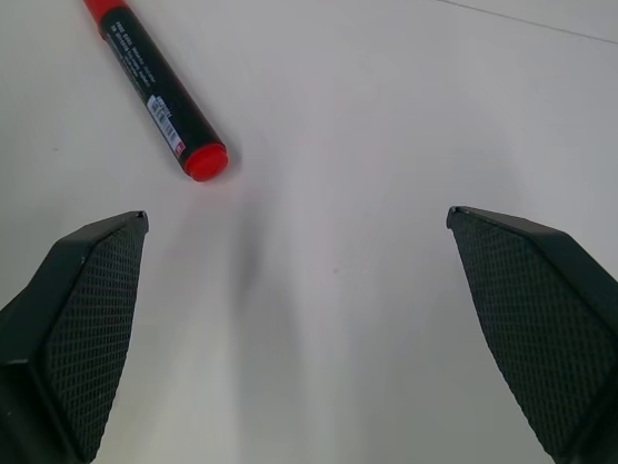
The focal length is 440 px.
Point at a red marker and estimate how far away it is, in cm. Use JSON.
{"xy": [199, 150], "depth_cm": 16.7}
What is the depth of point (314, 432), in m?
0.139
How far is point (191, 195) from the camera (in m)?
0.176
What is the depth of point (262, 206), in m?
0.177
